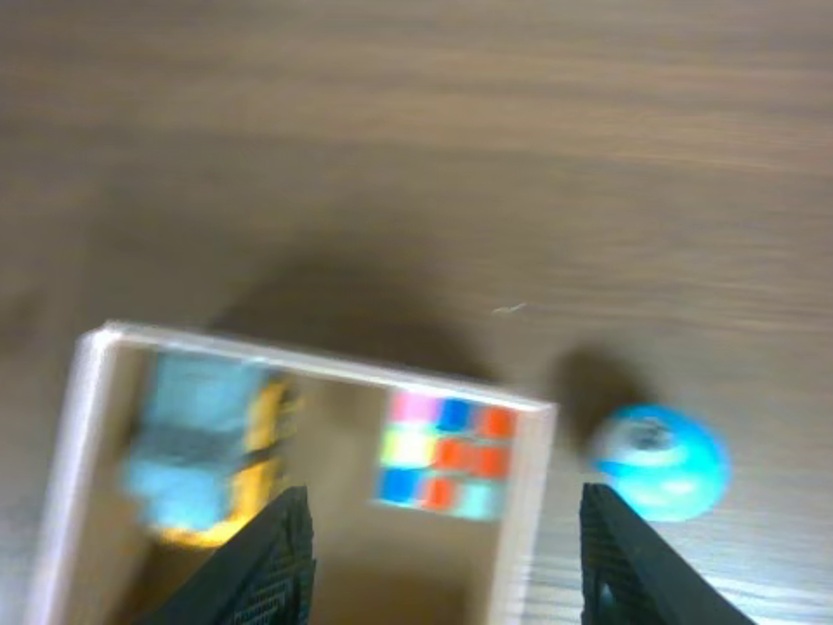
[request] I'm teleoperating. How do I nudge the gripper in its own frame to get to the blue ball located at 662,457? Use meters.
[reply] right: 0.110, down: 0.105, forward: 0.145
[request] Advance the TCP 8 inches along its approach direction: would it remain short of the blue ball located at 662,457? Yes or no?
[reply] no
